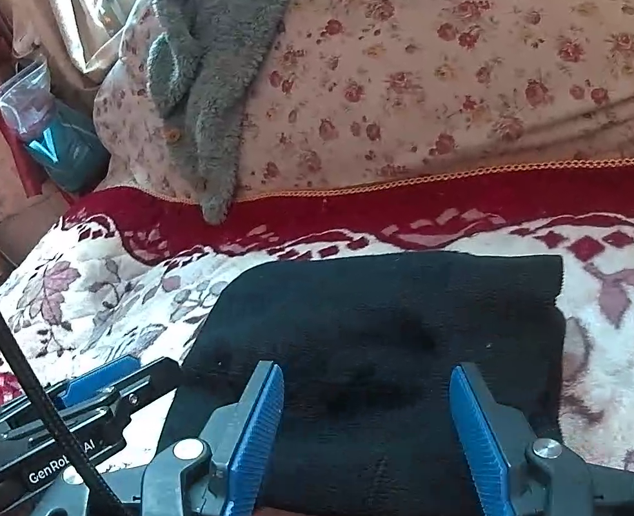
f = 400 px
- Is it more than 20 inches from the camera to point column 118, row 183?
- yes
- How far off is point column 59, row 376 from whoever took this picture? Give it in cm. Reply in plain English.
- Point column 59, row 376 sits 51.4 centimetres from the camera.
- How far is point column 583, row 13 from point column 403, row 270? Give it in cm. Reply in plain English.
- Point column 583, row 13 and point column 403, row 270 sit about 36.4 centimetres from each other.
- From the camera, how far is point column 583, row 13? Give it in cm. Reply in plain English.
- The depth of point column 583, row 13 is 28.7 centimetres.
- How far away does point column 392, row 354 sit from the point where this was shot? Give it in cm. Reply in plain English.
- In this image, the depth of point column 392, row 354 is roughly 17.0 centimetres.
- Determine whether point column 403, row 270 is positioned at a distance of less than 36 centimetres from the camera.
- yes
